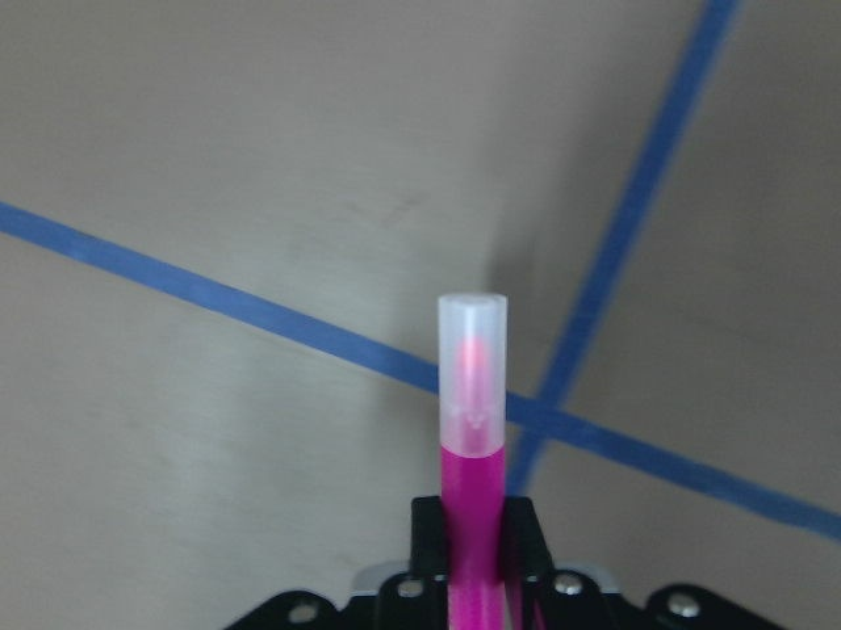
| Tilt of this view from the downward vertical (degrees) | 12 |
